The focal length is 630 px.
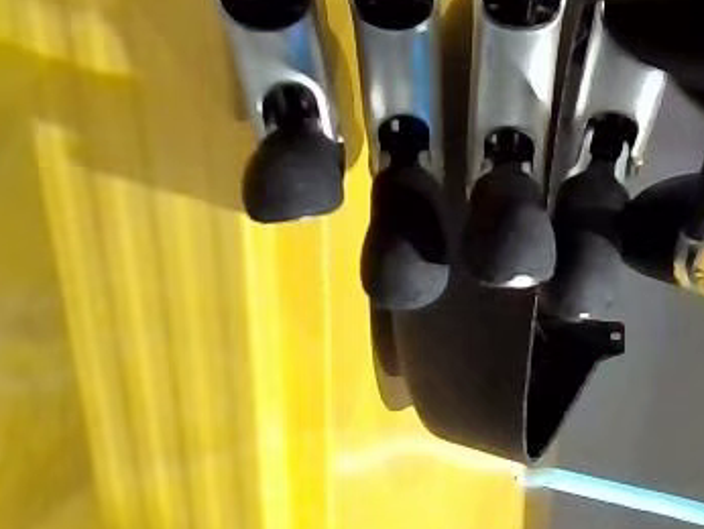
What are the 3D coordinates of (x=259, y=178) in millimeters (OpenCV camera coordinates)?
(-15, -14, 111)

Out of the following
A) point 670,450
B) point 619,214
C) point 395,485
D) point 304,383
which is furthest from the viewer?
point 670,450

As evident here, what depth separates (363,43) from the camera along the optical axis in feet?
0.367

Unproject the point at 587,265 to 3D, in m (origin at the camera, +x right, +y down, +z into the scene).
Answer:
(0.044, 0.000, 0.116)

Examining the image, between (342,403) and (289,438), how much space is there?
0.053 feet

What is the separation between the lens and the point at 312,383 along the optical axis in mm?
157

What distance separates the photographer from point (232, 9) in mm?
102

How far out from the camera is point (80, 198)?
16.7 centimetres

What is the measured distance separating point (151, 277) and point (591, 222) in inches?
4.04

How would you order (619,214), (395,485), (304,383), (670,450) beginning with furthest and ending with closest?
(670,450)
(395,485)
(304,383)
(619,214)

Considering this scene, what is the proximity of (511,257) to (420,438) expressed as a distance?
14.3cm

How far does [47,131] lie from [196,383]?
0.070m

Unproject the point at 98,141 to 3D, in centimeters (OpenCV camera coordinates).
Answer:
(-5.7, -2.8, 15.8)

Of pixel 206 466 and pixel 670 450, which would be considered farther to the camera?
pixel 670 450

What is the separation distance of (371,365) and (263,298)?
0.153 ft

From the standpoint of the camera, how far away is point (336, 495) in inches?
6.70

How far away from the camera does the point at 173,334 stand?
16.1 centimetres

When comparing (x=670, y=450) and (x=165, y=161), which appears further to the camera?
(x=670, y=450)

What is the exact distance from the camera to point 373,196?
122 millimetres

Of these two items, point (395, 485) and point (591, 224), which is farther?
point (395, 485)

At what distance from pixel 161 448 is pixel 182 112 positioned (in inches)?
3.43

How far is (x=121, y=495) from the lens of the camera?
7.44 inches

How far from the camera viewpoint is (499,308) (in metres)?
0.158
